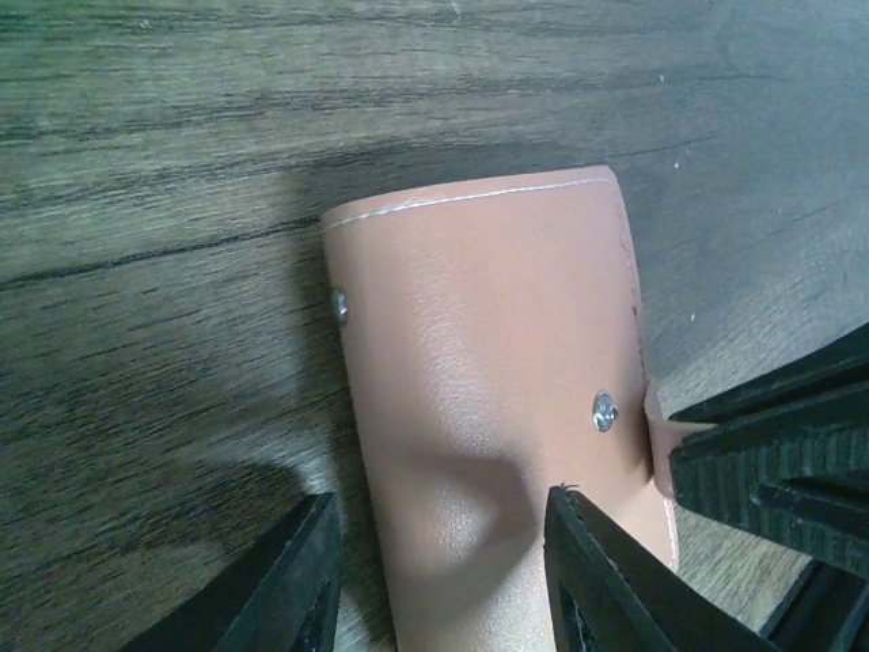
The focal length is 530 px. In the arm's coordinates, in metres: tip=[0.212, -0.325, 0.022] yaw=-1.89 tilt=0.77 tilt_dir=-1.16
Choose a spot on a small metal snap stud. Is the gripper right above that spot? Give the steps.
Small metal snap stud: pixel (604, 410)
Spot straight below the gripper: (443, 524)
Error right in the image ≈ 0.040 m
Error up in the image ≈ 0.019 m
Image right, in the arm's axes = (cos(yaw), sin(yaw)) = (cos(-1.89), sin(-1.89)) = (-0.314, -0.949)
Image up, in the arm's axes = (-sin(yaw), cos(yaw)) = (0.949, -0.314)
Move = error right · image right + error up · image up = 0.040 · (-0.314, -0.949) + 0.019 · (0.949, -0.314) = (0.005, -0.044) m
Target = tip + move = (0.212, -0.325) + (0.005, -0.044) = (0.217, -0.369) m
Length of the move = √(0.005² + (-0.044)²) = 0.044 m
Lined up (within 0.02 m)? 0.044 ≥ 0.02, so no
